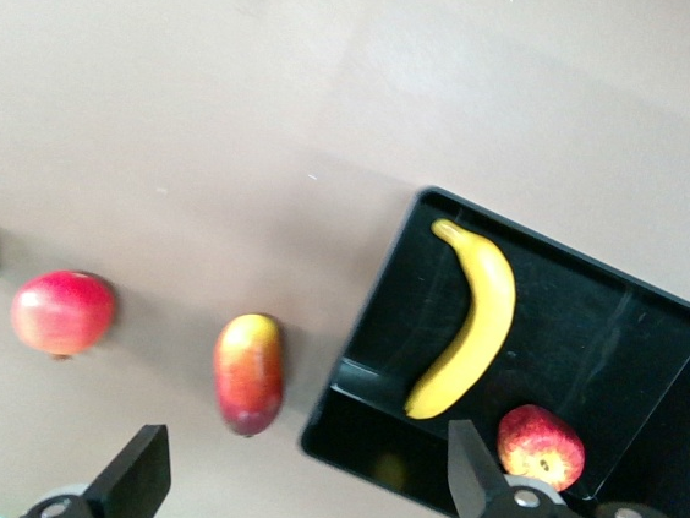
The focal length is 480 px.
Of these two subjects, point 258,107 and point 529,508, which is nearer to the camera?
point 529,508

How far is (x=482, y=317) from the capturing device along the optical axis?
0.413 metres

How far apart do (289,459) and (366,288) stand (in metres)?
0.215

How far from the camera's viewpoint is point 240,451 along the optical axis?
518 mm

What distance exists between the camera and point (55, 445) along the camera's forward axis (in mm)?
539

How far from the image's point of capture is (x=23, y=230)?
47.1 cm

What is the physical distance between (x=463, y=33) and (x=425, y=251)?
187 mm

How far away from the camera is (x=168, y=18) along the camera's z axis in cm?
40.4

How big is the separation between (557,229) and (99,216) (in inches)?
17.01

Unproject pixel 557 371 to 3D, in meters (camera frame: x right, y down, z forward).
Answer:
(0.204, 0.109, 0.458)

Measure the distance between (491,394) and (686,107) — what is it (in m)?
0.305

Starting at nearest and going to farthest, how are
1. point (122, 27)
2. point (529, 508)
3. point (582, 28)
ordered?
point (529, 508), point (582, 28), point (122, 27)

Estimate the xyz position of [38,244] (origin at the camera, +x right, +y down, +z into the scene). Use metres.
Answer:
(-0.311, -0.015, 0.474)

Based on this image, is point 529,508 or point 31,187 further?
point 31,187

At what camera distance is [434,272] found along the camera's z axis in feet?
1.454

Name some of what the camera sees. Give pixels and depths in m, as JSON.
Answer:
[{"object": "banana", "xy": [472, 322], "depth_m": 0.424}, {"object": "mango", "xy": [250, 372], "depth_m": 0.431}, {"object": "apple", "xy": [541, 447], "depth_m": 0.433}, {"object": "box", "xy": [607, 336], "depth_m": 0.443}, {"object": "pinkish-red pomegranate", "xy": [63, 314], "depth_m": 0.435}]

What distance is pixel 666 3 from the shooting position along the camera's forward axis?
1.213 feet

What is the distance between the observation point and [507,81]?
1.296 ft
